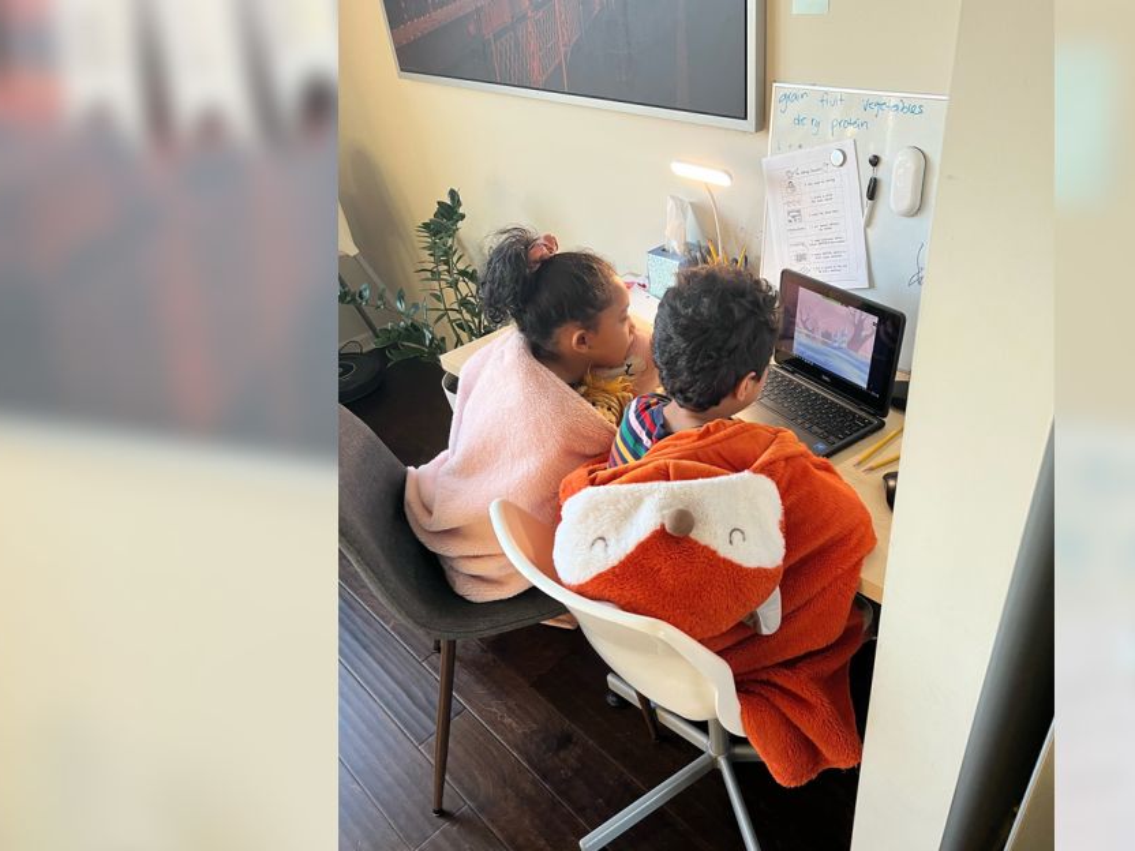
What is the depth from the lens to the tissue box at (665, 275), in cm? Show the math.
Edges: (662, 245), (662, 297)
Physical span parallel to the image plane ≈ 12.3 cm
Span in the image = 297 − 245 = 52 px
Focal length ≈ 880 px
Distance from the camera = focal length × physical span / span in the image = 880 × 12.3 / 52 = 208.2 cm
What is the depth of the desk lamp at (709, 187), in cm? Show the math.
Edges: (673, 161), (726, 257)
Physical span parallel to the image plane ≈ 24.8 cm
Span in the image = √((726 − 673)² + (257 − 161)²) = 110 px
Distance from the camera = focal length × physical span / span in the image = 880 × 24.8 / 110 = 198.4 cm
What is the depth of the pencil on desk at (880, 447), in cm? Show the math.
Edges: (855, 464), (903, 428)
Physical span parallel to the image plane ≈ 10.4 cm
Span in the image = √((903 − 855)² + (464 − 428)²) = 60 px
Distance from the camera = focal length × physical span / span in the image = 880 × 10.4 / 60 = 152.5 cm
